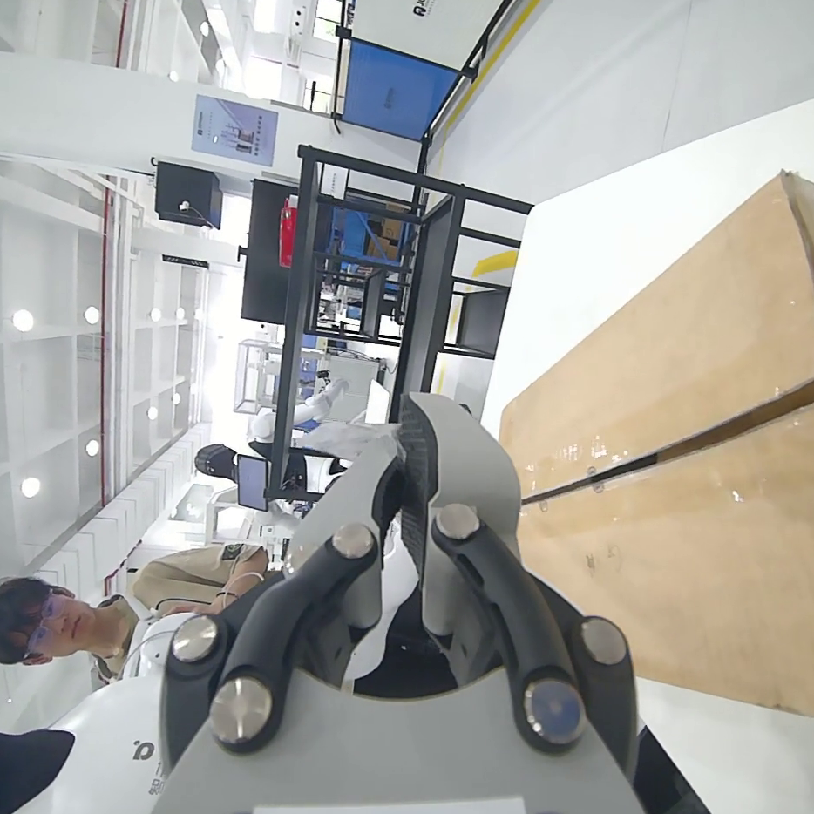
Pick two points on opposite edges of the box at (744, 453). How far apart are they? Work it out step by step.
Physical size ≈ 23.3 cm
Endpoints: (744, 204), (744, 700)
Size in pixels = 700 − 204 = 496 px
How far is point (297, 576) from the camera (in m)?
0.08
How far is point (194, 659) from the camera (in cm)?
6.6
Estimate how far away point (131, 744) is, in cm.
39.0
